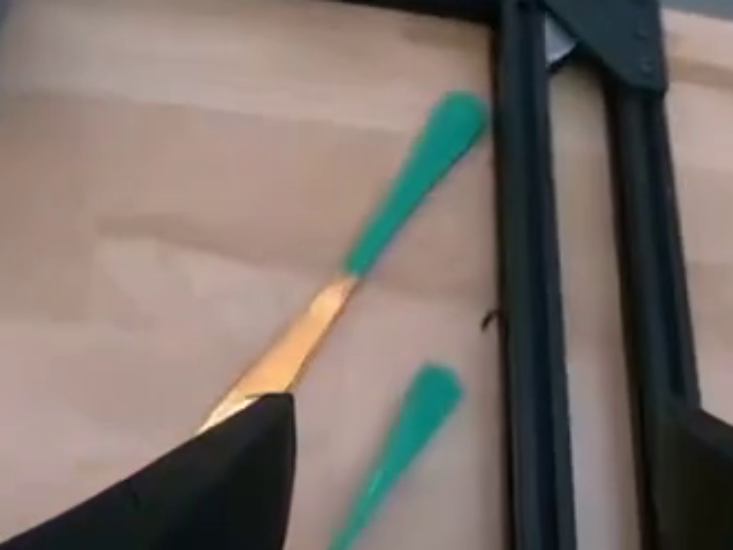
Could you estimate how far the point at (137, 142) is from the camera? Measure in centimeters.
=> 28.8 cm
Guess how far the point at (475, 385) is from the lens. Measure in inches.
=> 10.7 in
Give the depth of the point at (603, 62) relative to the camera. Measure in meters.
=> 0.310 m
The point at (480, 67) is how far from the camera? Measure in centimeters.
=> 32.3 cm
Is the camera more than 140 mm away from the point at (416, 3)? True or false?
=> True
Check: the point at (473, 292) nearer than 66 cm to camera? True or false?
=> True
